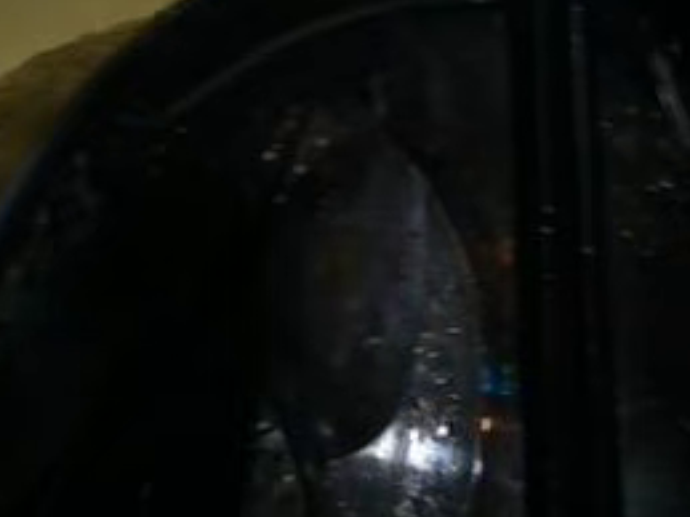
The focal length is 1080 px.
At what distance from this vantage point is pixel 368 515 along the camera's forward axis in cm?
11.9

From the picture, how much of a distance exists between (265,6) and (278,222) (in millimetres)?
23

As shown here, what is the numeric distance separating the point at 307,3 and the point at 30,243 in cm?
4.1

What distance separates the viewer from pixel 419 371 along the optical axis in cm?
12.2

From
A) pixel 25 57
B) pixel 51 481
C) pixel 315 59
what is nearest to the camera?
pixel 51 481

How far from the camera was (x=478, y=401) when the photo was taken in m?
0.12

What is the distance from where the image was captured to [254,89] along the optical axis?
11.1 centimetres

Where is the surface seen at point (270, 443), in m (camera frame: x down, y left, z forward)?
(0.019, 0.007, 0.115)

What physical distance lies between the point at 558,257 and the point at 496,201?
0.01 meters

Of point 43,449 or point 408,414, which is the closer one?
point 43,449

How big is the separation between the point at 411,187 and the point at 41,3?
0.07 meters

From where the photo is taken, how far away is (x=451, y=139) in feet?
0.40

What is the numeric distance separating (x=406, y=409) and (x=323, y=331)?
1.4 centimetres

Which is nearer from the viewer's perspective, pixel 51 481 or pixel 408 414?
pixel 51 481

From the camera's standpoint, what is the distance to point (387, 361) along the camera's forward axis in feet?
0.40

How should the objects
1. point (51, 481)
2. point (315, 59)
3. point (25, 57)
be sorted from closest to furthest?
point (51, 481) < point (315, 59) < point (25, 57)

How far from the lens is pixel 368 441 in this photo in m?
0.12

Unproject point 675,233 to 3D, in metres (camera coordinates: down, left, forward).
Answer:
(-0.003, -0.044, 0.139)

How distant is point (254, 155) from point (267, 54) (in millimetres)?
12

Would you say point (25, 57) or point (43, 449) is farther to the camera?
point (25, 57)

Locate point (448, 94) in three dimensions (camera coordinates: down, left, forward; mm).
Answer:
(-19, -12, 123)

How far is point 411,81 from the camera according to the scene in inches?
4.80

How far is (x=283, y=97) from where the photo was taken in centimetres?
11.4
